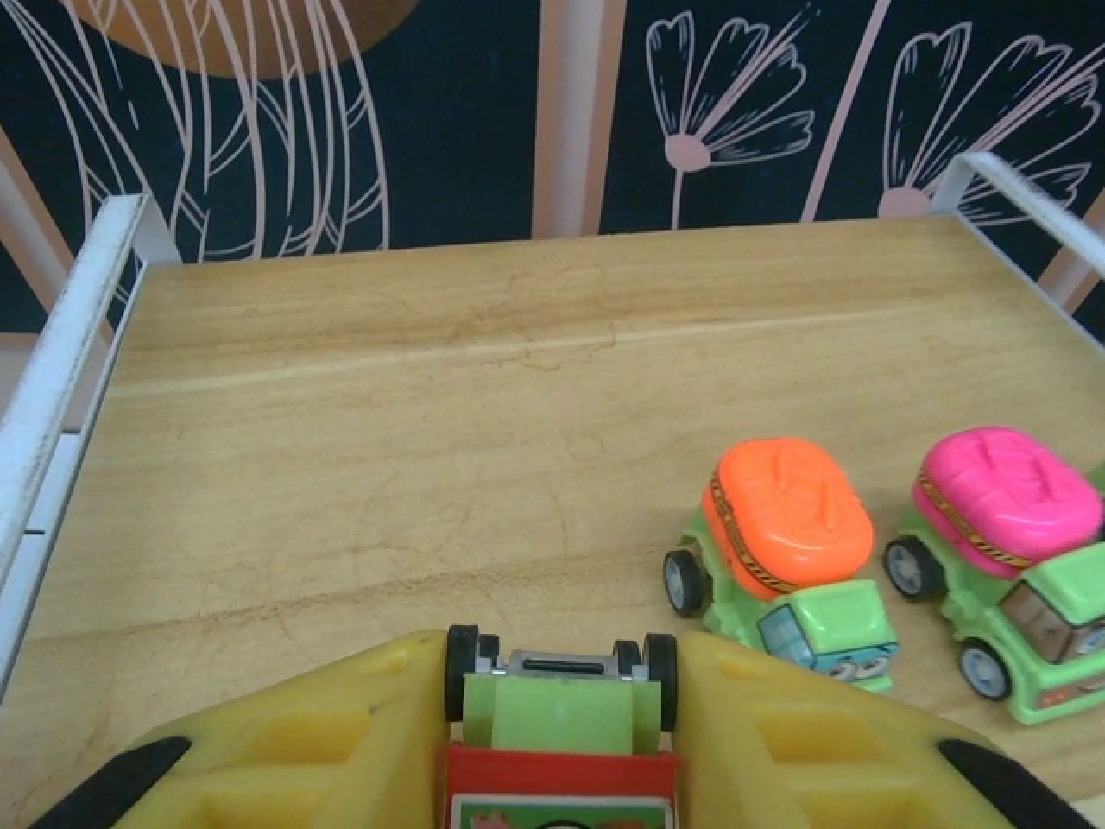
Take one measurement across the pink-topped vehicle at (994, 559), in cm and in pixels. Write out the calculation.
Real span ~ 5.4 cm
Opposite edges: (994, 427), (994, 700)
Span in pixels = 700 - 427 = 273 px
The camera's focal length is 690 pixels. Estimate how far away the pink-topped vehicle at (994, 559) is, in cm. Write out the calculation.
Distance = focal length * real span / span in pixels = 690 * 5.4 / 273 = 13.6 cm
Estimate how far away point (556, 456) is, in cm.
17.2
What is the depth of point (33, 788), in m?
0.12
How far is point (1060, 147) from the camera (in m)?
0.40
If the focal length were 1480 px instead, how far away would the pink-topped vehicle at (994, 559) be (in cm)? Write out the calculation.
Distance = focal length * real span / span in pixels = 1480 * 5.4 / 273 = 29.3 cm
